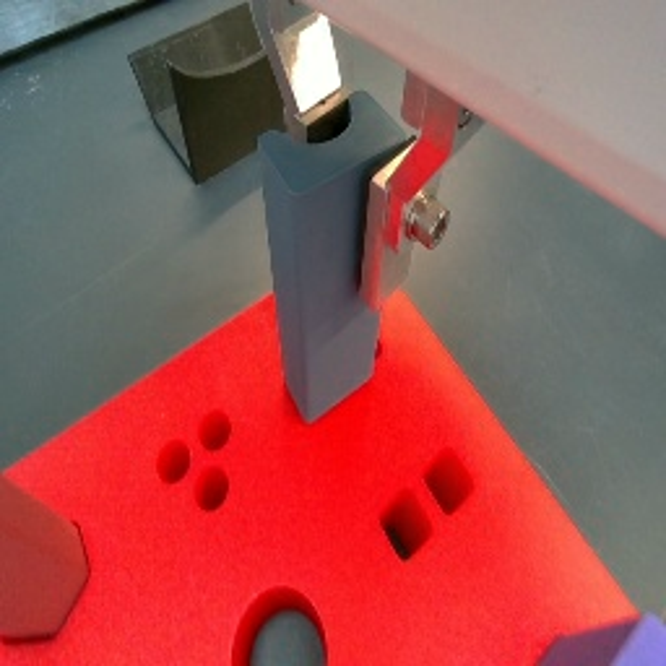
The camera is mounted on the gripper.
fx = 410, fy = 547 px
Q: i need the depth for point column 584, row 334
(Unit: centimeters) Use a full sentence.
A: Along the camera's viewing axis, point column 584, row 334 is 27.6 centimeters out.
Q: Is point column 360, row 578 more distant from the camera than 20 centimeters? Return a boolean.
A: False
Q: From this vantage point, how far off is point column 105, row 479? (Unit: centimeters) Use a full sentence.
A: The depth of point column 105, row 479 is 17.6 centimeters.
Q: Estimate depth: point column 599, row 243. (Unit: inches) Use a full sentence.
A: The depth of point column 599, row 243 is 12.3 inches.
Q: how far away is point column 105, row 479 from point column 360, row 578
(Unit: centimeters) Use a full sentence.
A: The 3D distance between point column 360, row 578 and point column 105, row 479 comes to 11.3 centimeters.
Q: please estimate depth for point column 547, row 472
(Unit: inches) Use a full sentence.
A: The camera is separated from point column 547, row 472 by 9.2 inches.
